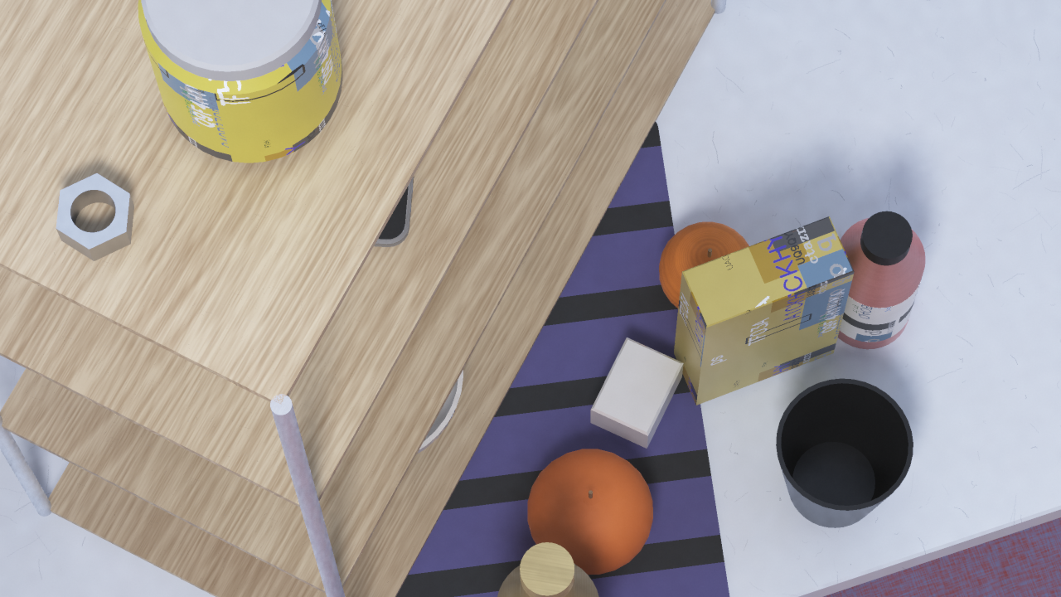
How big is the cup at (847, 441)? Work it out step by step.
Real size: about 8.6 cm
Opposite edges: (788, 492), (895, 401)
Size in pixels = sqrt((895 - 788)^2 + (492 - 401)^2) = 140 px
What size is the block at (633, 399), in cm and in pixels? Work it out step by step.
Real size: about 5.8 cm
Opposite edges: (616, 434), (657, 350)
Size in pixels = sqrt((657 - 616)^2 + (434 - 350)^2) = 93 px
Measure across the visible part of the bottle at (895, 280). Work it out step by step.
Real size: about 4.2 cm
Opposite edges: (852, 279), (920, 281)
Size in pixels = sqrt((920 - 852)^2 + (281 - 279)^2) = 68 px
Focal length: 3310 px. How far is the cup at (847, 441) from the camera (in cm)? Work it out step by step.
Depth = focal length * real size / size in pixels = 3310 * 8.6 / 140 = 203.3 cm
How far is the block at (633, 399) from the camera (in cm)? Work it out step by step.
Depth = focal length * real size / size in pixels = 3310 * 5.8 / 93 = 206.4 cm
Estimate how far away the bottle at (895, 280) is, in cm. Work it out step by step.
Depth = focal length * real size / size in pixels = 3310 * 4.2 / 68 = 204.4 cm
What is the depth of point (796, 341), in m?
2.032
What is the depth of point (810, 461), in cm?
206.7
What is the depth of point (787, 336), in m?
2.014
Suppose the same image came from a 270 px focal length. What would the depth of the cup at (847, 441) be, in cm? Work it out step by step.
Depth = focal length * real size / size in pixels = 270 * 8.6 / 140 = 16.6 cm
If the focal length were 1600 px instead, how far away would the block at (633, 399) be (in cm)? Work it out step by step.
Depth = focal length * real size / size in pixels = 1600 * 5.8 / 93 = 99.8 cm
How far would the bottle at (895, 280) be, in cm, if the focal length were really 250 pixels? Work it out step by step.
Depth = focal length * real size / size in pixels = 250 * 4.2 / 68 = 15.4 cm
